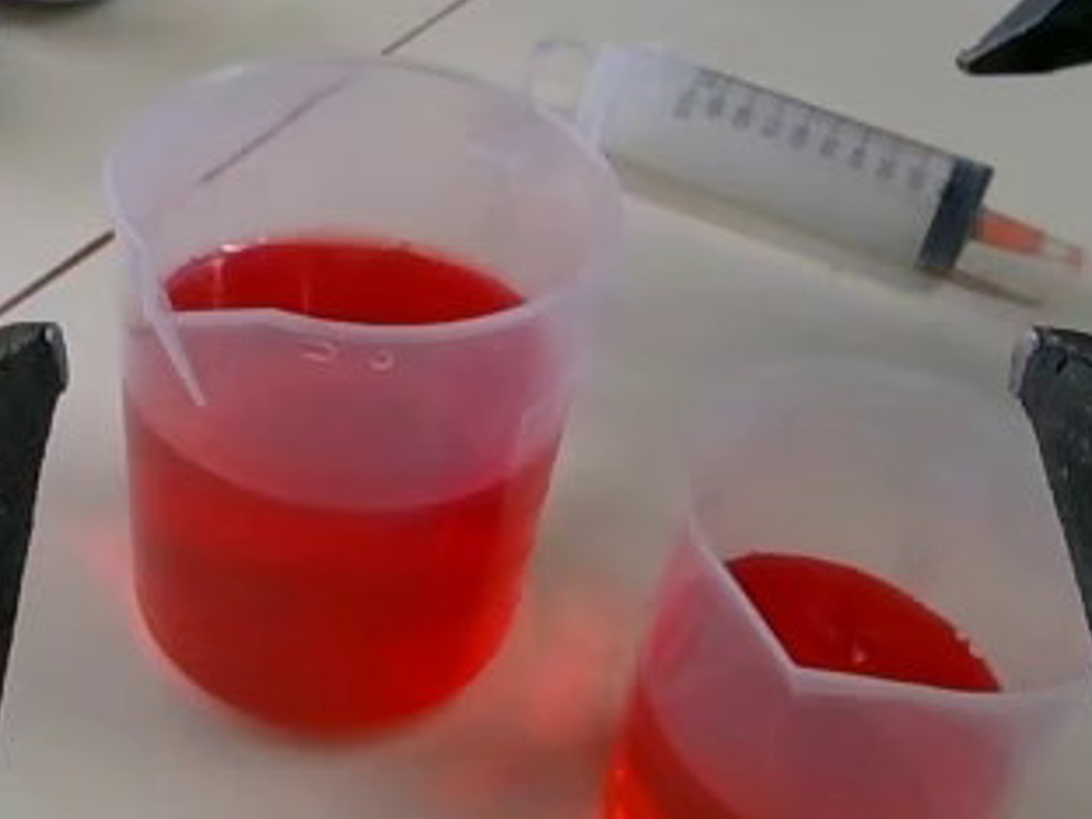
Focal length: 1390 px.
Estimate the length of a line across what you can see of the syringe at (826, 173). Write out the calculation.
True size ≈ 19.3 cm
Opposite edges: (536, 70), (1080, 263)
Apparent size = sqrt((1080 - 536)^2 + (263 - 70)^2) = 577 px
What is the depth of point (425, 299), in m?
0.288
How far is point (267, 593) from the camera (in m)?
0.244
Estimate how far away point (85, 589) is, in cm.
28.5
